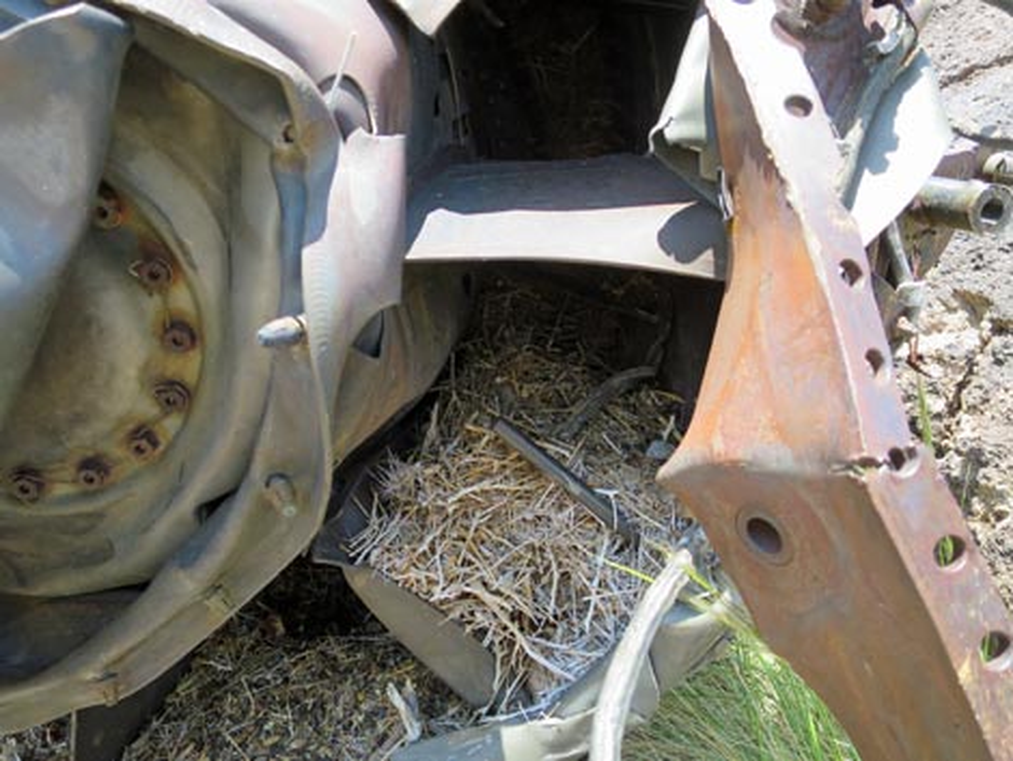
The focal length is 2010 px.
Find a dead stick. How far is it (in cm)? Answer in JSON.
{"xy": [565, 479], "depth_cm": 134.0}
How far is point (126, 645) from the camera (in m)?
1.201
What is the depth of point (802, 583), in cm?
101.4
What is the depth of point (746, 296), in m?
1.048
